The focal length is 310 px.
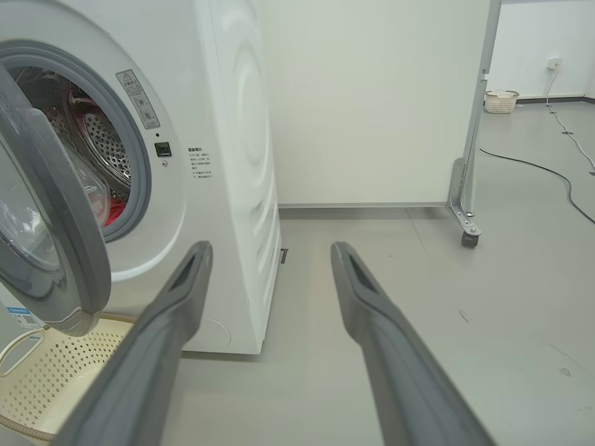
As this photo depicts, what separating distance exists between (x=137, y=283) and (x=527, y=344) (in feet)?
2.475

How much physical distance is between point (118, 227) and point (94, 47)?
0.877 feet

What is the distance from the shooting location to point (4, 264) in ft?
1.477

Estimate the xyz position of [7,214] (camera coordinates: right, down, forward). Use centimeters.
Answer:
(-49.7, -1.7, 45.3)

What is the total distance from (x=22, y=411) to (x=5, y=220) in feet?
1.133

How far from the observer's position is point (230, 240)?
1.537 feet

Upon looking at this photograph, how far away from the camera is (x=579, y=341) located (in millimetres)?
611

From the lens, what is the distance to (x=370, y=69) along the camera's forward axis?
84.3 cm

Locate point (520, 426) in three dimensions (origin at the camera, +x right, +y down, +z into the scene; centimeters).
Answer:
(34.5, 31.4, 47.1)

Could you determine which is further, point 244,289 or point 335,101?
point 335,101

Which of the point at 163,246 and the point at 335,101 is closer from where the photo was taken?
the point at 163,246

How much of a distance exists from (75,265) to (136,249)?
24.0 centimetres

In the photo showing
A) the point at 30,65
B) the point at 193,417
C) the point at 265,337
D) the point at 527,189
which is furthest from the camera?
the point at 527,189

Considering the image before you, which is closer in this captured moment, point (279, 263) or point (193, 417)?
point (193, 417)

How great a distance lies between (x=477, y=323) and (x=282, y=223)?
0.688 m

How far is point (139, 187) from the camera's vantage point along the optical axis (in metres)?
0.453

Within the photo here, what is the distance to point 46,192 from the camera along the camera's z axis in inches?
9.41

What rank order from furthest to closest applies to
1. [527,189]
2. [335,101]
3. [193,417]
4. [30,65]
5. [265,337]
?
[527,189] → [335,101] → [265,337] → [193,417] → [30,65]

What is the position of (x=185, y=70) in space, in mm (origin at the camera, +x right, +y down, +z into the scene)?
(-140, -191, 374)

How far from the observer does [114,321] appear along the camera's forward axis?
54.7cm

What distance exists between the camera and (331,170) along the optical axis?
38.19 inches

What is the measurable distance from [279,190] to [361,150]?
27.9 cm

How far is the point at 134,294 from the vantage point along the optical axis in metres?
0.534
